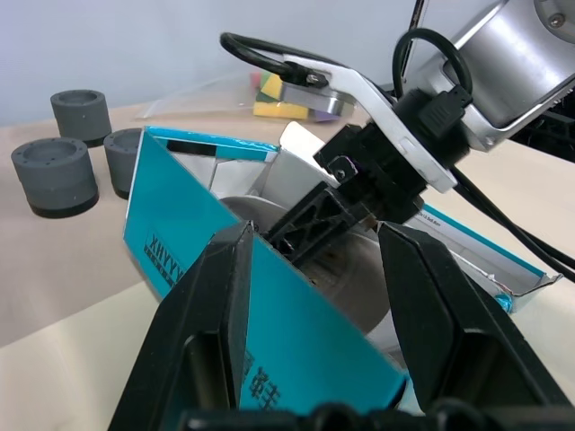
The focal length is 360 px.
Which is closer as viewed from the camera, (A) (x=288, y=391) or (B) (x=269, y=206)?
(A) (x=288, y=391)

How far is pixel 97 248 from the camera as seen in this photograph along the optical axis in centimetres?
31.0

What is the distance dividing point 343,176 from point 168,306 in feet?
0.445

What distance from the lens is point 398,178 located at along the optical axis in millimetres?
178

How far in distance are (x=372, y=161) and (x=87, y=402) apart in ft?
0.710

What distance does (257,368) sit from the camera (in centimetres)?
16.4

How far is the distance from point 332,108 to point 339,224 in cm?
6.1

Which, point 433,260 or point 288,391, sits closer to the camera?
point 433,260

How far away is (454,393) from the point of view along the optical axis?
0.067 m

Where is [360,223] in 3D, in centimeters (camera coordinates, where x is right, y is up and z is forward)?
(4.0, -0.4, 18.7)

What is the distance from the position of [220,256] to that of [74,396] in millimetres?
203

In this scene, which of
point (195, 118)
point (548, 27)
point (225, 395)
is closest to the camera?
point (225, 395)

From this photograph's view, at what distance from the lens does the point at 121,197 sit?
1.207 feet

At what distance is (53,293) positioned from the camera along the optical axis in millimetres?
268

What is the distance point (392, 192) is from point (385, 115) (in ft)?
0.129

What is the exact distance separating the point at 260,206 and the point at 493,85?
16.9cm

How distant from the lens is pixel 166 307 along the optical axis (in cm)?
6.7

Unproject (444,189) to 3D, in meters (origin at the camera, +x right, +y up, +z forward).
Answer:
(0.079, 0.014, 0.173)

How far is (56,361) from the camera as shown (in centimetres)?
22.6

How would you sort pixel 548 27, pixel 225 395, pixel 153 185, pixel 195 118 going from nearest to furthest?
1. pixel 225 395
2. pixel 548 27
3. pixel 153 185
4. pixel 195 118

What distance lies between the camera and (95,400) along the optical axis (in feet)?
0.687

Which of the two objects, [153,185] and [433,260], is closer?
[433,260]

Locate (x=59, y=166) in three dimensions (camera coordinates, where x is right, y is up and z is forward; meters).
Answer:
(-0.204, 0.045, 0.315)
